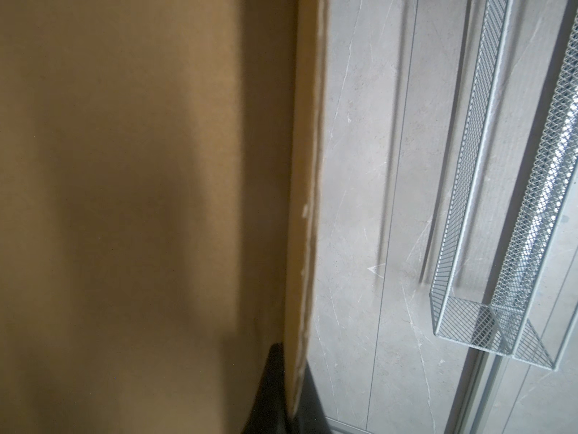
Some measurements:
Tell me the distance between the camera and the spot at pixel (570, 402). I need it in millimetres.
423 millimeters
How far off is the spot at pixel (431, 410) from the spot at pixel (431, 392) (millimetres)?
49 millimeters
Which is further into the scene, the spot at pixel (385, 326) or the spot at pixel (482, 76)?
The spot at pixel (385, 326)
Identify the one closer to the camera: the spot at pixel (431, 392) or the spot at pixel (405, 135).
The spot at pixel (405, 135)
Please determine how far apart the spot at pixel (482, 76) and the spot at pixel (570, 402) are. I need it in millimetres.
539 millimeters
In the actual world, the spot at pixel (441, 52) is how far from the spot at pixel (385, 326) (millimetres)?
448 millimeters
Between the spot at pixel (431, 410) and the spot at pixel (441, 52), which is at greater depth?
The spot at pixel (431, 410)
